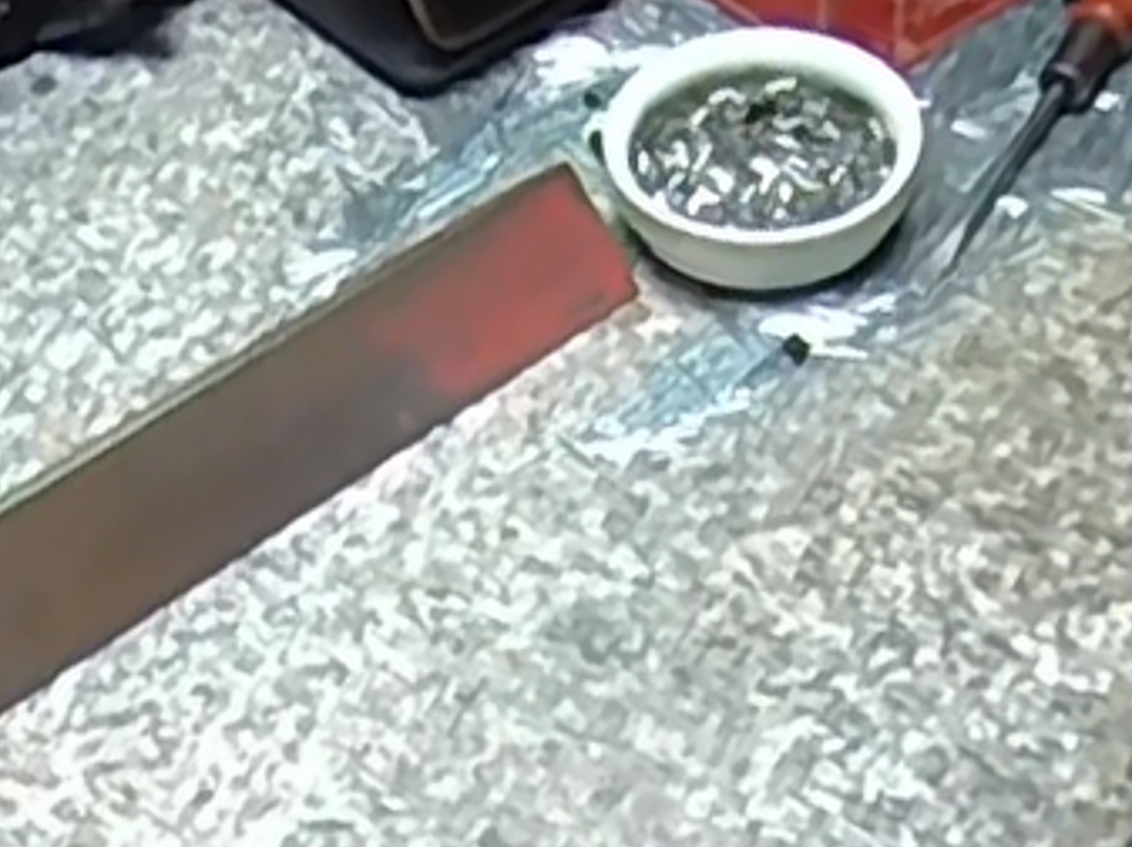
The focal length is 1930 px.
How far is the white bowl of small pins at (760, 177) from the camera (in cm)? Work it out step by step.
Opposite edges: (596, 149), (924, 149)
Physical span ≈ 7.8 cm
Span in pixels = 924 − 596 = 328 px
Distance = focal length × physical span / span in pixels = 1930 × 7.8 / 328 = 45.9 cm
